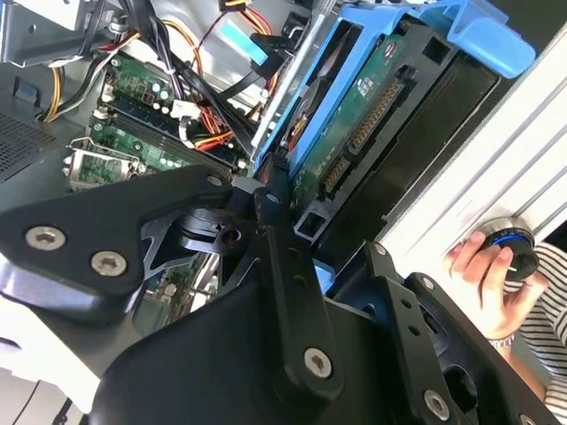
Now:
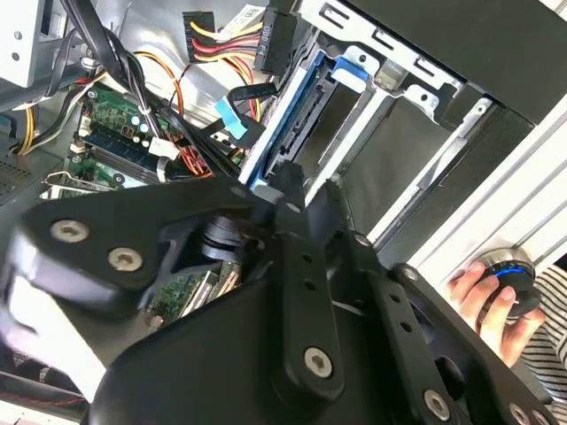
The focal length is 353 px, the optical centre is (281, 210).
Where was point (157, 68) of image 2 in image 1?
[178, 37]
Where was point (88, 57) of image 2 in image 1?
[114, 22]
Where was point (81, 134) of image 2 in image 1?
[104, 99]
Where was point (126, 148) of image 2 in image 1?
[146, 114]
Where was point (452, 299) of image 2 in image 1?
[455, 267]
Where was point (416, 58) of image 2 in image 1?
out of view
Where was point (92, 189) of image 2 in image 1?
[113, 155]
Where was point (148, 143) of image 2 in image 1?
[168, 109]
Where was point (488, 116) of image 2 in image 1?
hidden
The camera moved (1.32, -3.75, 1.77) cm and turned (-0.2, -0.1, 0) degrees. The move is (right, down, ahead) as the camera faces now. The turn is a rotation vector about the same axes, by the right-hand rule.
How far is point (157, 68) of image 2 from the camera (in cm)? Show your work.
Match in image 1: (178, 37)
Lens distortion: small
Without the rotation = (178, 37) rotated by (0.2, 0.1, 0) degrees = (178, 36)
Disparity in y = 36 - 68 = -32 px
Pixels from centre = 36 - 210 = -174 px
Depth = (focal length * move down - pixels from centre * move ahead) / disparity = (353 * (-3.75) - (-174) * 1.77) / (-32) = (-1323.75 - (-307.98)) / (-32) = -1015.77 / (-32) = 31.7 cm
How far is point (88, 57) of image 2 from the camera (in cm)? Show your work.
Match in image 1: (114, 22)
Lens distortion: small
Without the rotation = (114, 22) rotated by (0.2, 0.1, 0) degrees = (114, 21)
Disparity in y = 21 - 57 = -36 px
Pixels from centre = 21 - 210 = -189 px
Depth = (focal length * move down - pixels from centre * move ahead) / disparity = (353 * (-3.75) - (-189) * 1.77) / (-36) = (-1323.75 - (-334.53)) / (-36) = -989.22 / (-36) = 27.5 cm
